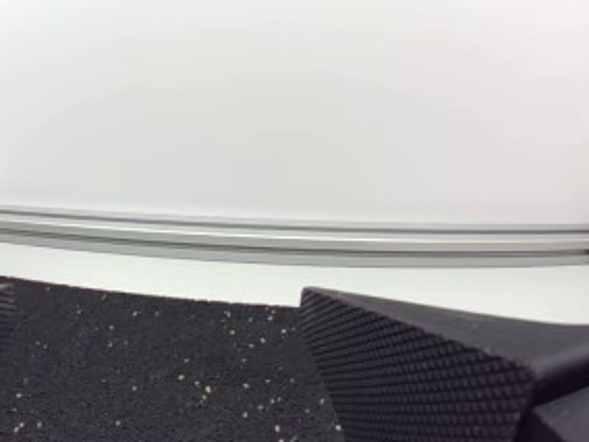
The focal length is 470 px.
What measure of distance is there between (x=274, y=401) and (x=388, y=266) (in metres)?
0.235

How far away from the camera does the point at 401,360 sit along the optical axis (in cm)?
7.4

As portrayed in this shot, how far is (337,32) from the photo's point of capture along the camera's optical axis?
0.452 m

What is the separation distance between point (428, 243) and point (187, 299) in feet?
0.918

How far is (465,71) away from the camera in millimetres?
472

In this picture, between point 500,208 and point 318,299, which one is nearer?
point 318,299

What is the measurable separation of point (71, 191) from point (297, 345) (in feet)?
1.164

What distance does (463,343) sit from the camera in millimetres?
60

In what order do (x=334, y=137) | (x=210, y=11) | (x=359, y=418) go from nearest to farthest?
(x=359, y=418), (x=210, y=11), (x=334, y=137)

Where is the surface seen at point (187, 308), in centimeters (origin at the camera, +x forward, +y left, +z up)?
(47.1, 10.7, -9.1)

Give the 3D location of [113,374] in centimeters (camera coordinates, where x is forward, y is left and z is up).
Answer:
(39.1, 15.7, -14.4)

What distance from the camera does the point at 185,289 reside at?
513 millimetres

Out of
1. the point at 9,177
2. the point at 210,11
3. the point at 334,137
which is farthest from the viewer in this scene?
the point at 9,177

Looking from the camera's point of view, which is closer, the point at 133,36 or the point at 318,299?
the point at 318,299

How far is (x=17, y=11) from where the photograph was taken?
0.425 metres

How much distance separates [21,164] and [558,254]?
720 mm

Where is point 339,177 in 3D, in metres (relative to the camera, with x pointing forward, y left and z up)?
(0.545, -0.052, 0.049)

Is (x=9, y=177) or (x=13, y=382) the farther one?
(x=9, y=177)

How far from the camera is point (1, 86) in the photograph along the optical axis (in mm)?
476

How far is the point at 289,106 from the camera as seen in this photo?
1.632 ft

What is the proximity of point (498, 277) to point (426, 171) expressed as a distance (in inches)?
6.31

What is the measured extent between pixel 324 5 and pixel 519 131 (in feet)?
0.887

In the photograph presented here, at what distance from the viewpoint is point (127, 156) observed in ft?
1.747
